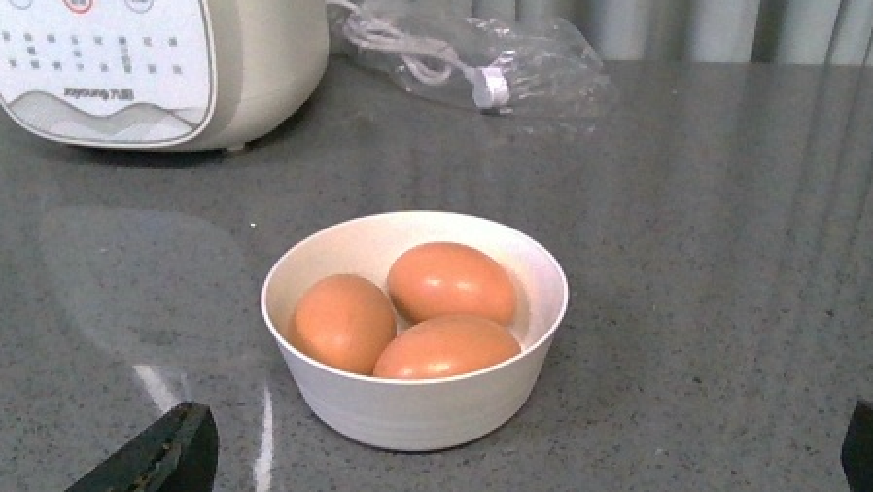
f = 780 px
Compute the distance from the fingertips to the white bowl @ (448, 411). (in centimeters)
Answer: 17.4 cm
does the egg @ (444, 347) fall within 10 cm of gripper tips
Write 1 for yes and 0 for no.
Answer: 0
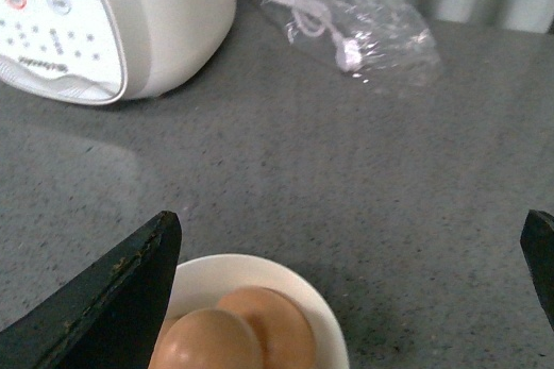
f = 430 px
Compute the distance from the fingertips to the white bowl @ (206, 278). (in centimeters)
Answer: 15.3 cm
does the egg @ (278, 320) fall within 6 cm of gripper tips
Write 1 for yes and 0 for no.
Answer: 0
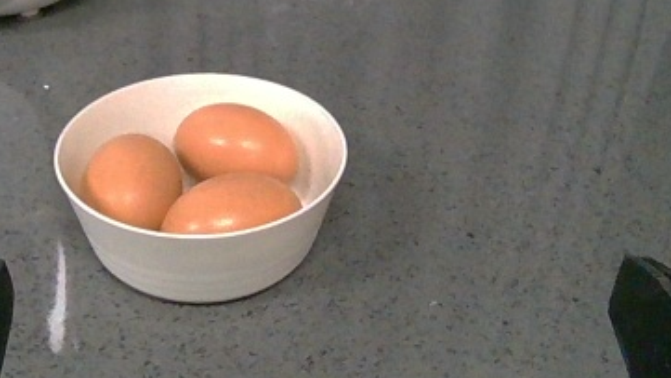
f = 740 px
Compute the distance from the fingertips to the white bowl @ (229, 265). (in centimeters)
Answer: 17.6 cm
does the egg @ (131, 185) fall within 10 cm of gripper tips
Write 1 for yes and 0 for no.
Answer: 0
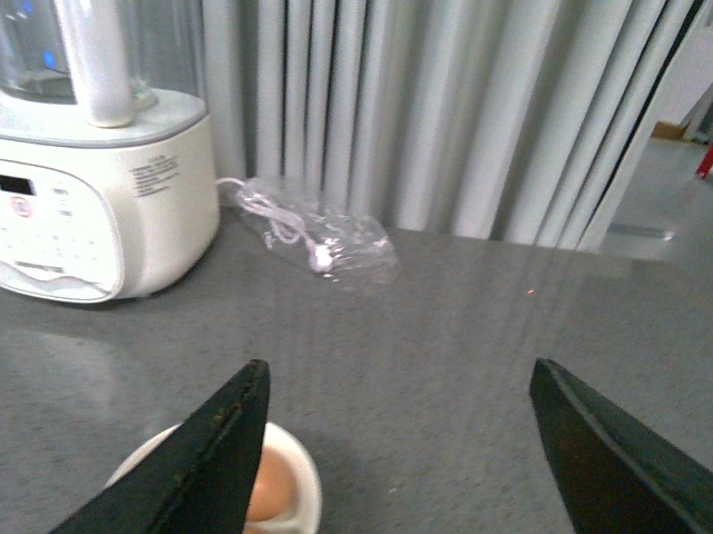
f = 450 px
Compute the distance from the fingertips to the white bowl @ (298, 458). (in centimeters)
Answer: 20.6 cm
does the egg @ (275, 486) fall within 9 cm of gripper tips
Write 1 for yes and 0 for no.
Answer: 0
